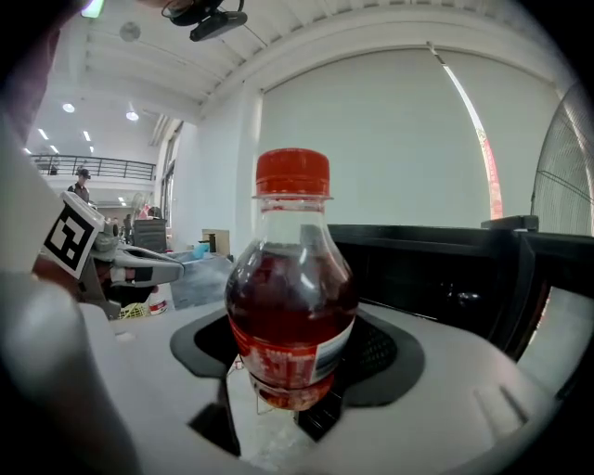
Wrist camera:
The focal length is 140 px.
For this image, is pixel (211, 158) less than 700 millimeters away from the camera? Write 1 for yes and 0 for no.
0
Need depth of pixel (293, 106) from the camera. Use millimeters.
970 millimeters
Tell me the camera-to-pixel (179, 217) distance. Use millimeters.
2009 millimeters
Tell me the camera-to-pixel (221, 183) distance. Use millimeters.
1217 millimeters
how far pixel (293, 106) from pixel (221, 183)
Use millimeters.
960 millimeters
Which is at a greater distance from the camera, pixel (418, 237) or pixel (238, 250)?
Pixel (238, 250)
